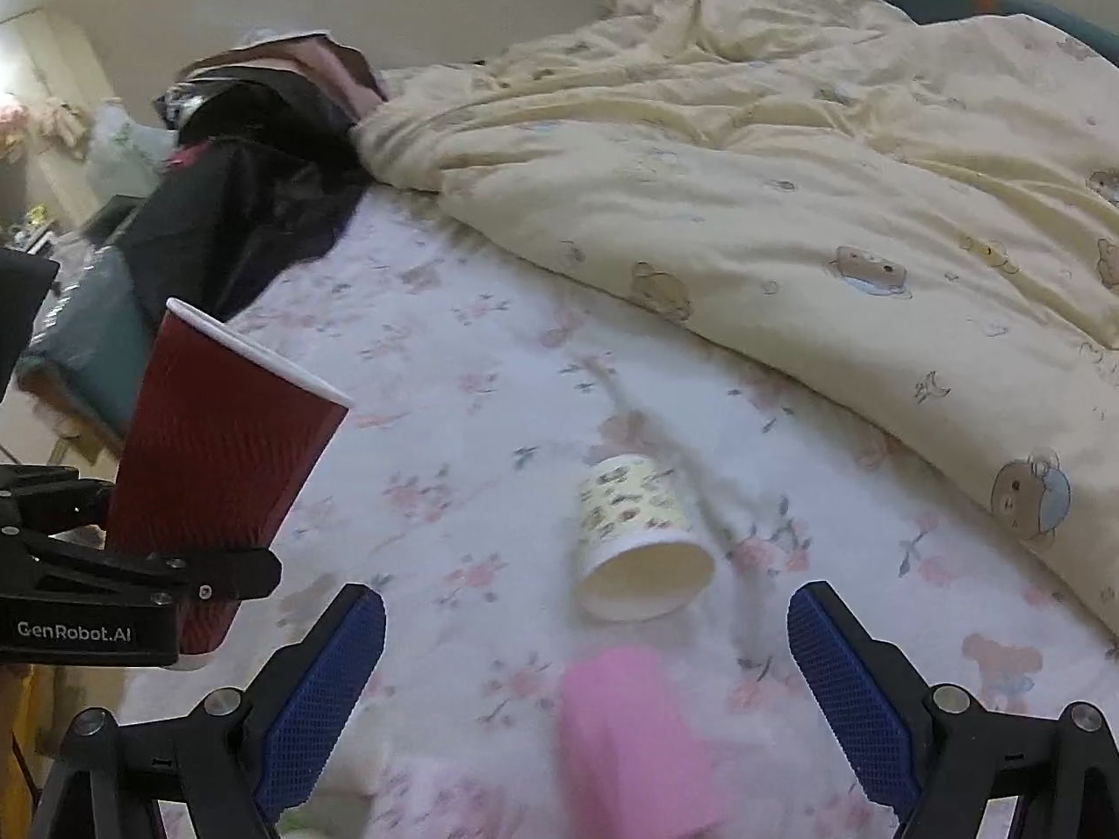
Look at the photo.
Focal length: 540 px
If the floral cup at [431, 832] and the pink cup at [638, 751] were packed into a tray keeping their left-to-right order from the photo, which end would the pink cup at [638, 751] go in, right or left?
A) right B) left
A)
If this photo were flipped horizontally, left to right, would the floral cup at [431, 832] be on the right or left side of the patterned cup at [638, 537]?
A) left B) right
B)
